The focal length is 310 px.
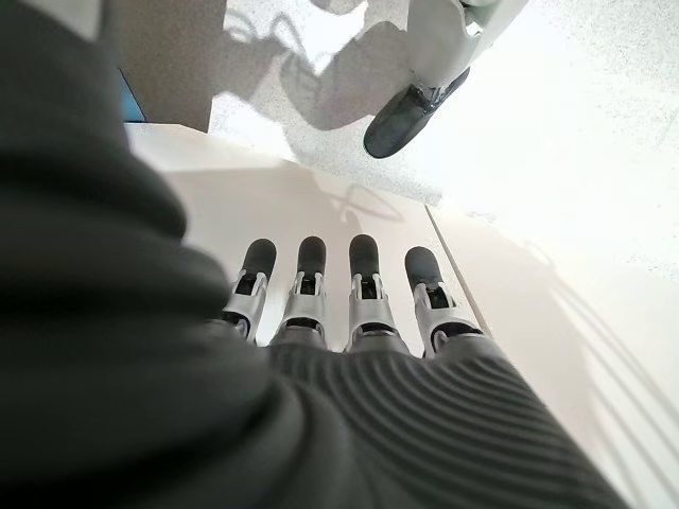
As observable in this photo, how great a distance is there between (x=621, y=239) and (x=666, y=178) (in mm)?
101

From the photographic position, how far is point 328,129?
0.53 meters

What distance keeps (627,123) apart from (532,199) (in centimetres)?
15.0

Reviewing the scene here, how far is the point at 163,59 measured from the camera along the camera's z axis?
542 millimetres

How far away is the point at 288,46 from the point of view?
49.2 centimetres

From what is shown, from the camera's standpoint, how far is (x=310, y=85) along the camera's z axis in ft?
1.66

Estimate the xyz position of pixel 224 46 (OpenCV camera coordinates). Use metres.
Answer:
(-0.141, -0.341, 0.513)

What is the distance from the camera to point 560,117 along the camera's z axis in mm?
442

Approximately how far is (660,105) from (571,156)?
12.2 cm

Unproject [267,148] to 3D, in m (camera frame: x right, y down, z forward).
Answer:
(-0.077, -0.189, 0.557)

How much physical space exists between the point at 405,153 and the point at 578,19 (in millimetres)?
265

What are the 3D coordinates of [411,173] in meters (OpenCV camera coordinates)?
(0.164, -0.136, 0.518)

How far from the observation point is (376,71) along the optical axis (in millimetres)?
473

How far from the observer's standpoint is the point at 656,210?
456mm

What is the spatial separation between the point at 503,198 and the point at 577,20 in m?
0.24

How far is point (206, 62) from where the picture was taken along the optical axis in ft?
1.73

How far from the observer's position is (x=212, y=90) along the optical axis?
1.784 feet

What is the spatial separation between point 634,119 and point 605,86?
0.211ft
